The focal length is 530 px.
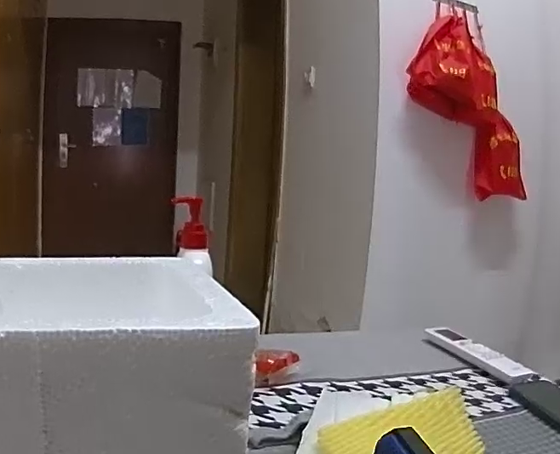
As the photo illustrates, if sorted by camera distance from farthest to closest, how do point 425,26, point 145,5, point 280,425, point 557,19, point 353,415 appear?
point 145,5 → point 557,19 → point 425,26 → point 280,425 → point 353,415

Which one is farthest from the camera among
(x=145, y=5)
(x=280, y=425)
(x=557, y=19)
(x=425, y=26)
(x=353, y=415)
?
(x=145, y=5)

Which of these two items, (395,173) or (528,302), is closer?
(395,173)

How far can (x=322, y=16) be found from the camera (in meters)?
1.928

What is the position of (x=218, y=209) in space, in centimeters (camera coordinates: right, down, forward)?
(-40.2, -11.4, 342.9)

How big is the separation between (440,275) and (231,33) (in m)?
2.141

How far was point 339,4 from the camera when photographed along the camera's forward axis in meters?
1.797

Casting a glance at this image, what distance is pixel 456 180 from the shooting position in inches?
66.87

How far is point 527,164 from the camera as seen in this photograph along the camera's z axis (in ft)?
5.933

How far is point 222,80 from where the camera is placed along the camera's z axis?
10.939 ft

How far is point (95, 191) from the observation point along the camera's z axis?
150.36 inches

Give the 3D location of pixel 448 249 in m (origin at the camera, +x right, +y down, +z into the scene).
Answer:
(0.579, 0.065, 1.721)

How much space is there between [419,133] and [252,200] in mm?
1559

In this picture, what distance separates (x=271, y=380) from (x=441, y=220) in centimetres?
127.3

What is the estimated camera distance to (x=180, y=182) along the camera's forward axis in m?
4.040

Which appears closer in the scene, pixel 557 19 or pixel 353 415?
pixel 353 415

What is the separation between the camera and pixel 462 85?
1.524 metres

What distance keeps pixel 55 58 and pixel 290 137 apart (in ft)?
7.671

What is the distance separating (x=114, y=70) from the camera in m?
3.757

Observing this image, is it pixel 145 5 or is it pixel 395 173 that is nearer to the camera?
pixel 395 173

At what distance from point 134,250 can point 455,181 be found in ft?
9.447

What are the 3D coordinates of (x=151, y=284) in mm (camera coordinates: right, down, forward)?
(-95, 43, 379)

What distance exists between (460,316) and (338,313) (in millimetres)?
449
